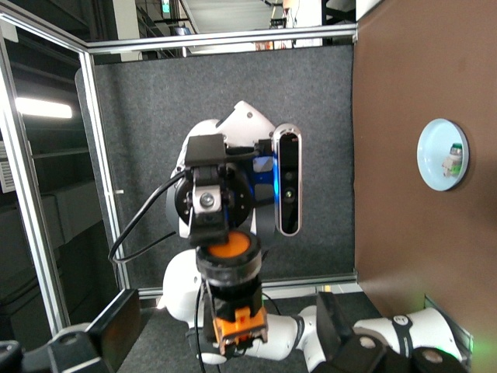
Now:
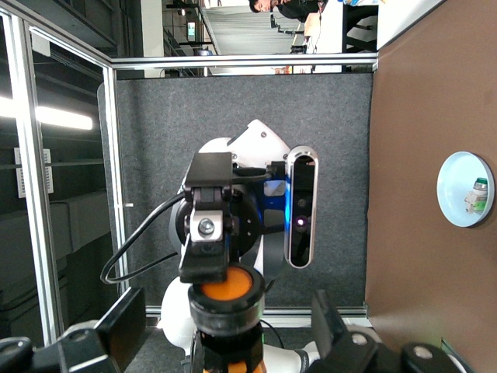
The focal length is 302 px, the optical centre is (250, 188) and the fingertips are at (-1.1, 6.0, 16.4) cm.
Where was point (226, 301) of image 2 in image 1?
[229, 257]
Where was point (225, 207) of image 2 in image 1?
[221, 183]
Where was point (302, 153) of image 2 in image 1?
[286, 130]
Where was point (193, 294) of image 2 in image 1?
[202, 255]
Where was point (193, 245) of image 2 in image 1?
[197, 217]
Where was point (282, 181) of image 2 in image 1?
[269, 157]
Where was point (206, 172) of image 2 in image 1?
[202, 153]
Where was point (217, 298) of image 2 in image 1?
[221, 255]
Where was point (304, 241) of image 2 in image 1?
[293, 215]
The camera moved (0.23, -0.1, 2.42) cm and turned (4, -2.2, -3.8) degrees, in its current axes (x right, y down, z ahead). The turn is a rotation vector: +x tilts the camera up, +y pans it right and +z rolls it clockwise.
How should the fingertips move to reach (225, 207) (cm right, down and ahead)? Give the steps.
In image 1: (221, 183)
Lens distortion: small
Without the rotation = (221, 183) rotated by (-4, 2.2, 3.8) degrees = (232, 203)
Shift in x = 232 − 225 = 7 px, too small to triangulate
Estimated depth ≈ 16.4 cm
Right of the camera = (x − centre x) × depth ÷ focal length = (225 − 250) × 16.4 ÷ 302 = -1.4 cm
Down from the camera = (y − centre y) × depth ÷ focal length = (207 − 188) × 16.4 ÷ 302 = 1.0 cm
Offset = (right, down, depth) − fingertips = (-1.4, 1.0, 16.4) − (-1.1, 6.0, 16.4) = (-0.3, -5.0, 0.0) cm
Is that point where the fingertips would close? no
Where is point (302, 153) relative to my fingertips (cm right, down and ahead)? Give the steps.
In image 1: (286, 130)
Lens distortion: small
Without the rotation = (286, 130) rotated by (-4, 2.2, 3.8) degrees = (300, 154)
Shift in x = 300 − 302 = -2 px, too small to triangulate
Estimated depth ≈ 25.2 cm
Right of the camera = (x − centre x) × depth ÷ focal length = (302 − 250) × 25.2 ÷ 302 = 4.3 cm
Down from the camera = (y − centre y) × depth ÷ focal length = (153 − 188) × 25.2 ÷ 302 = -2.9 cm
Offset = (right, down, depth) − fingertips = (4.3, -2.9, 25.2) − (-1.1, 6.0, 16.4) = (5.4, -8.9, 8.8) cm
Is that point where the fingertips would close? no
